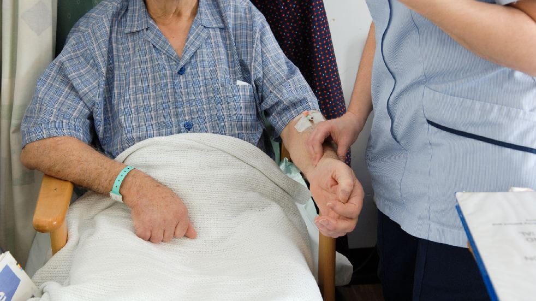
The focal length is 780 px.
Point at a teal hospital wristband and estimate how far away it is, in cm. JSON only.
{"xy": [118, 184], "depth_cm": 171.1}
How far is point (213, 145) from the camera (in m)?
1.795
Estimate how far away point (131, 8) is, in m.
1.917
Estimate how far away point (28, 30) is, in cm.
187.3
